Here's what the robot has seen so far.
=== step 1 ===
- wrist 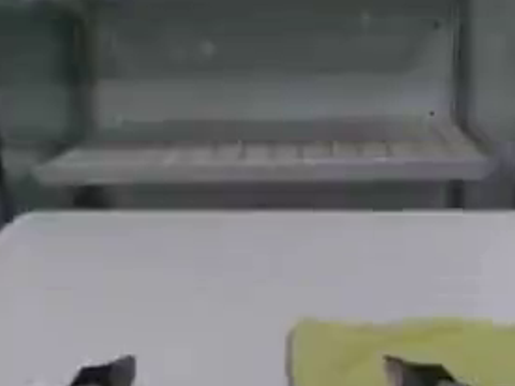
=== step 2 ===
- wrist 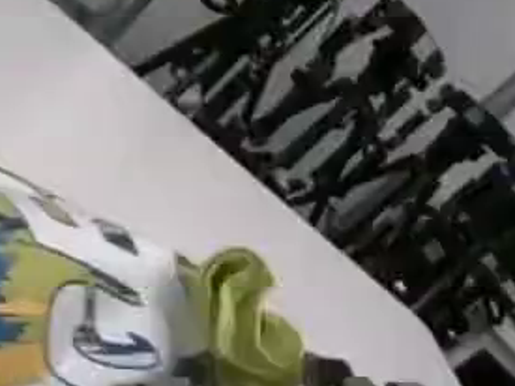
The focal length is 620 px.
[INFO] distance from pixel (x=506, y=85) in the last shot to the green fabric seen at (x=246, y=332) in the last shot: 187 cm
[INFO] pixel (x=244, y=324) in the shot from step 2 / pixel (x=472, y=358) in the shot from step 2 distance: 153 cm
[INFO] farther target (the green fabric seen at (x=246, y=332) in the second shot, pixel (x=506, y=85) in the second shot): Pixel (x=506, y=85) in the second shot
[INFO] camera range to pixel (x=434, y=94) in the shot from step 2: 161 cm
